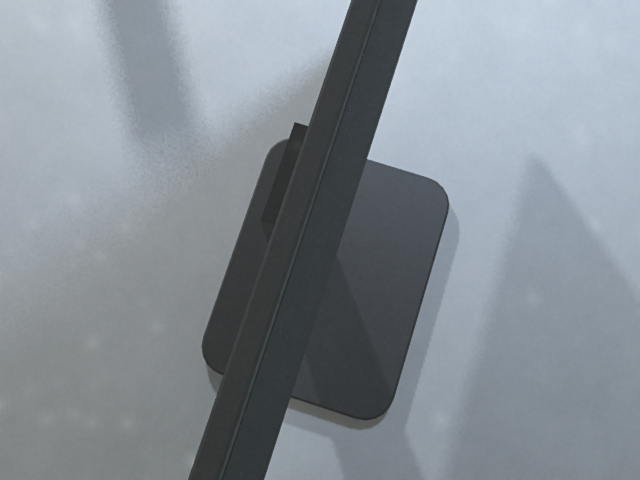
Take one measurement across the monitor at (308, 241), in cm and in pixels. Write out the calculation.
Real size ~ 16.9 cm
Opposite edges: (243, 222), (429, 276)
Size in the image = sqrt((429 - 243)**2 + (276 - 222)**2) = 194 px
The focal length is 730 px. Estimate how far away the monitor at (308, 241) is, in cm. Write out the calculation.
Depth = focal length * real size / size in the image = 730 * 16.9 / 194 = 63.6 cm
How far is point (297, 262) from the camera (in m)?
0.228
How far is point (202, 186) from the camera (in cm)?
66.1
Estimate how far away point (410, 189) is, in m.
0.651
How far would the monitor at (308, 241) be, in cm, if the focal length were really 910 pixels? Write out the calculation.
Depth = focal length * real size / size in the image = 910 * 16.9 / 194 = 79.3 cm
